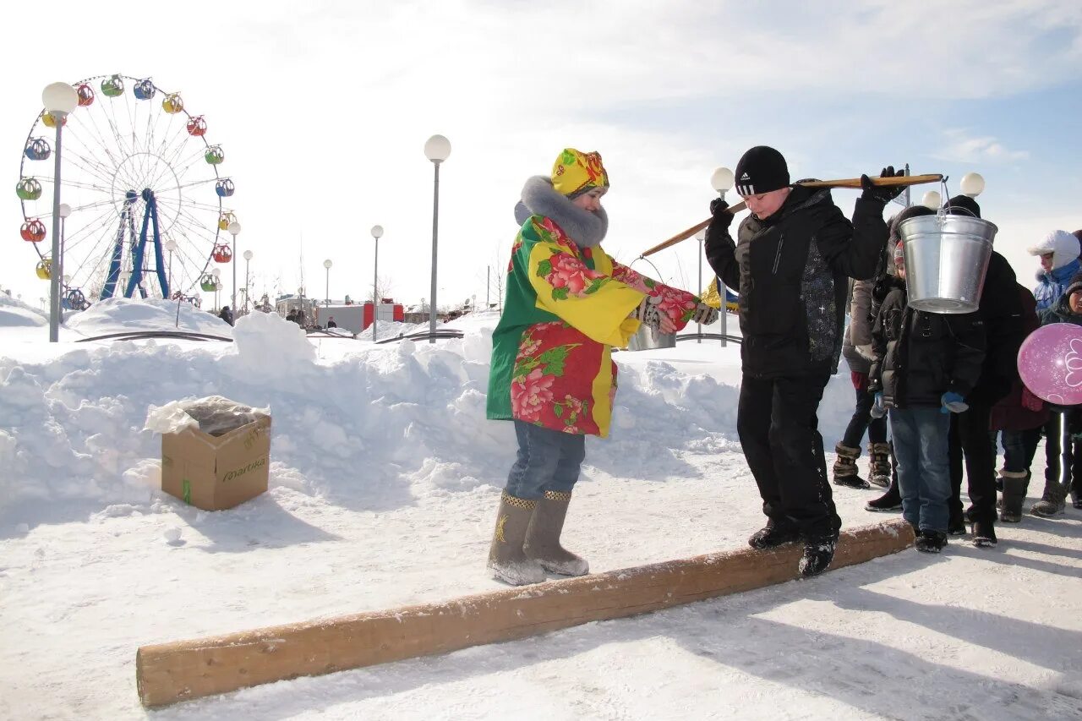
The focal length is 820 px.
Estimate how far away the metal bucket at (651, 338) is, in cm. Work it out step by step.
Endpoints: (630, 340), (676, 336)
Real size ≈ 17.8 cm
Size in pixels = √((676 − 630)² + (340 − 336)²) = 46 px
Distance from the camera = focal length × real size ÷ size in pixels = 820 × 17.8 ÷ 46 = 317.3 cm
